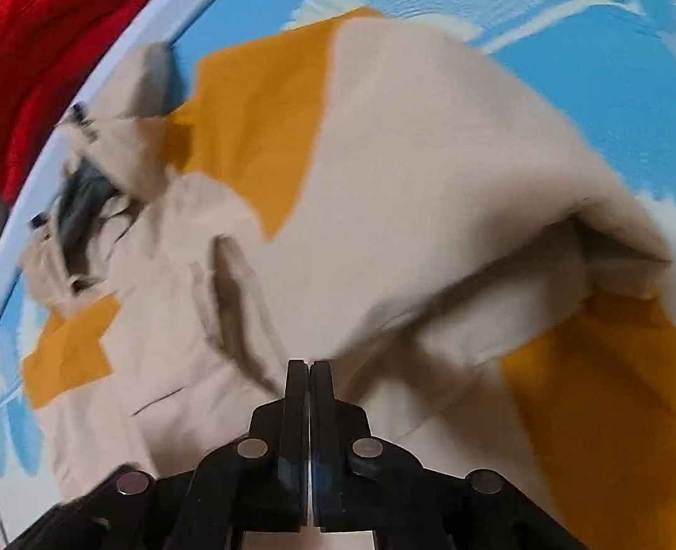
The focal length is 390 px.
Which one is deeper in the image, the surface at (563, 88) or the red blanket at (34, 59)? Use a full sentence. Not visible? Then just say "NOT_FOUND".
Measured from the camera, the farther of the red blanket at (34, 59) and the surface at (563, 88) is the red blanket at (34, 59).
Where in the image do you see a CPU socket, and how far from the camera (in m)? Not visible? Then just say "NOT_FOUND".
NOT_FOUND
